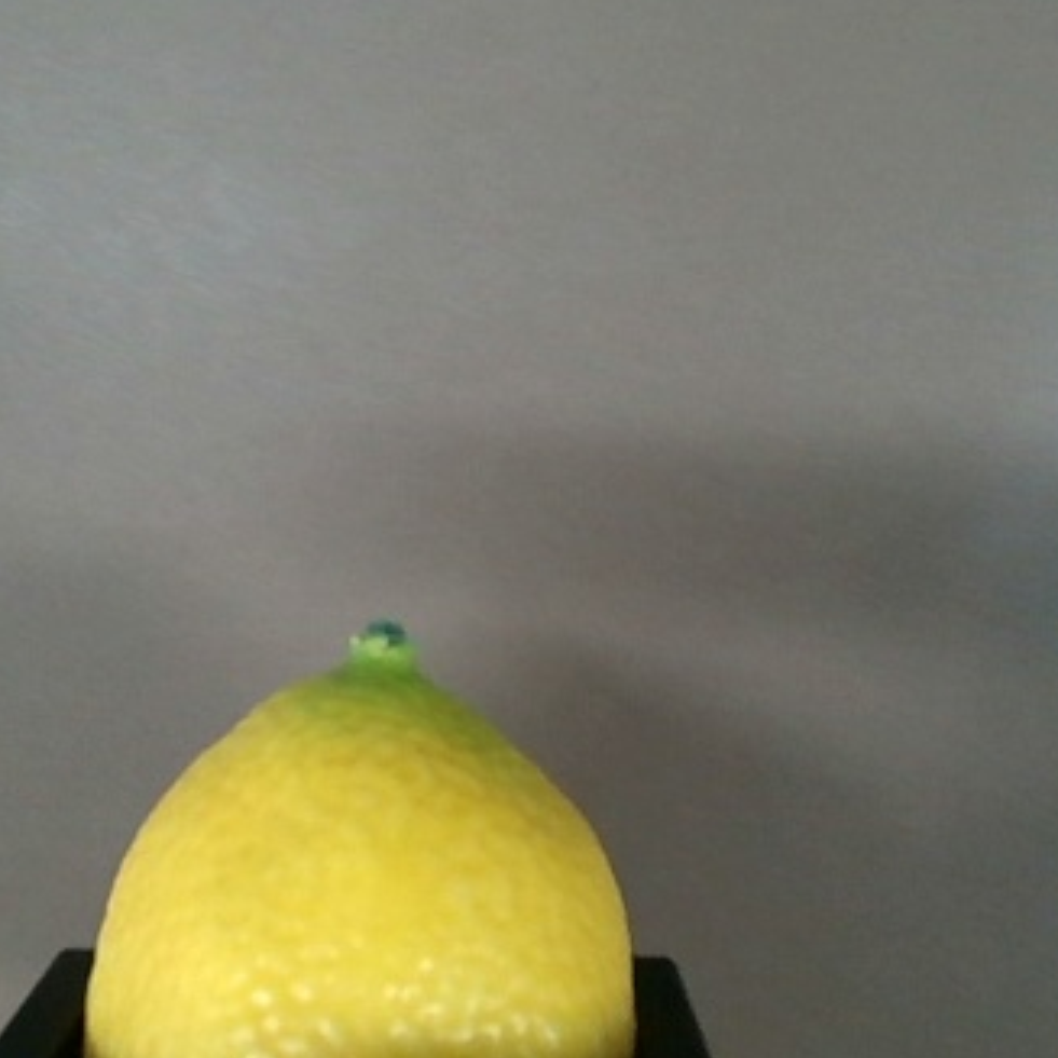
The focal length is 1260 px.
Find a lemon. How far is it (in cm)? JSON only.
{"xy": [363, 1004], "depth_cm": 12.0}
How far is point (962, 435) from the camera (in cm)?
22.7
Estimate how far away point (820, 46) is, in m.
0.22
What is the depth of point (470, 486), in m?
0.23
